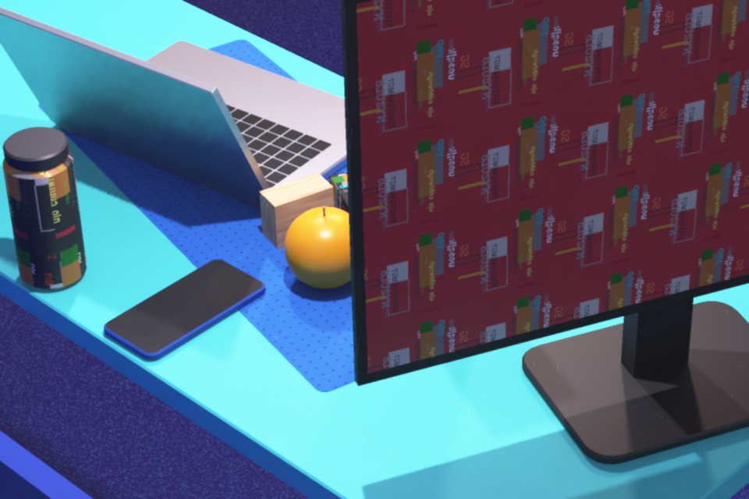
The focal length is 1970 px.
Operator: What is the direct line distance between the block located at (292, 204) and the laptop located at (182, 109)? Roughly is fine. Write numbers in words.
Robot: fourteen centimetres
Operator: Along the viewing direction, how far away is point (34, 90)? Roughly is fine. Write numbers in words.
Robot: two hundred eleven centimetres
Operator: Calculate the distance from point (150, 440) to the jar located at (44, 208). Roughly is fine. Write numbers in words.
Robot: one hundred twenty centimetres
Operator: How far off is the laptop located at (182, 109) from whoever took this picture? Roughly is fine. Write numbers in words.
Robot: one hundred ninety-two centimetres
